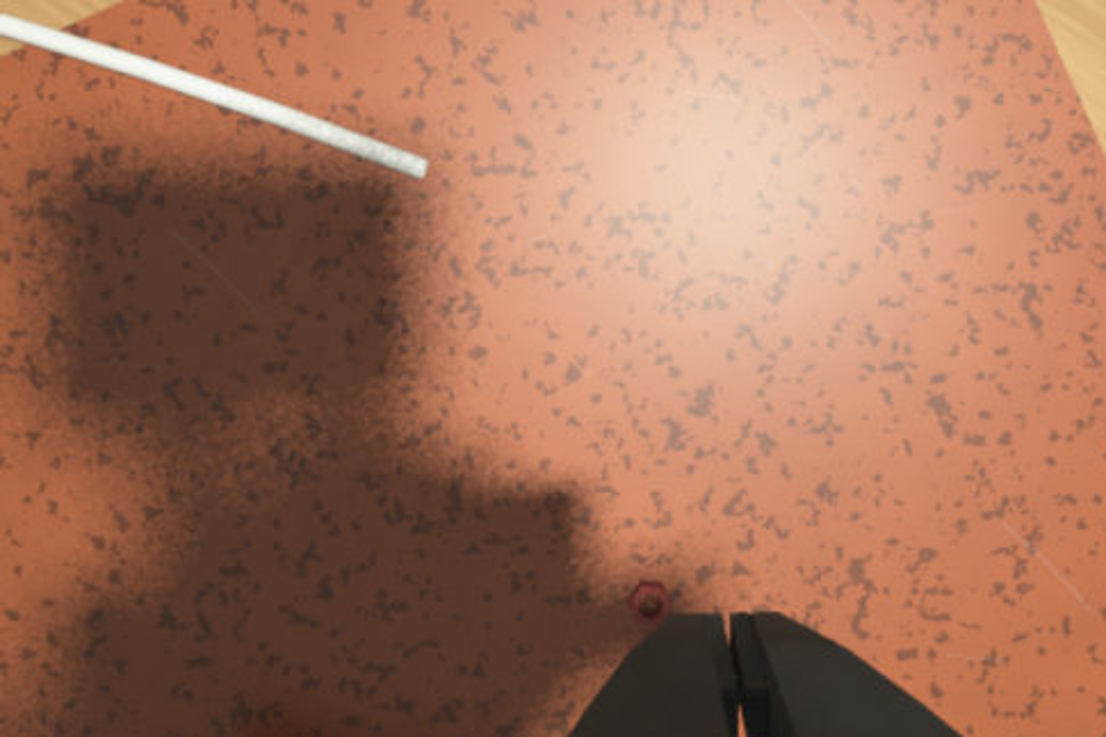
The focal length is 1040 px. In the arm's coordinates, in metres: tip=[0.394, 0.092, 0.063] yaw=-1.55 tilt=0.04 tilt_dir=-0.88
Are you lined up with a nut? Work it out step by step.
Nut: at (653, 614)
Where the gripper would land: (658, 400)
Error right in the image ≈ -0.001 m
Error up in the image ≈ -0.055 m
Image right, in the arm's axes = (cos(yaw), sin(yaw)) = (cos(-1.55), sin(-1.55)) = (0.021, -1.000)
Image up, in the arm's axes = (-sin(yaw), cos(yaw)) = (1.000, 0.021)
Move = error right · image right + error up · image up = -0.001 · (0.021, -1.000) + (-0.055) · (1.000, 0.021) = (-0.055, 0.000) m
Target = tip + move = (0.394, 0.092) + (-0.055, 0.000) = (0.339, 0.092) m
Length of the move = √((-0.055)² + 0.000²) = 0.055 m
Lined up (within 0.02 m)? 0.055 ≥ 0.02, so no
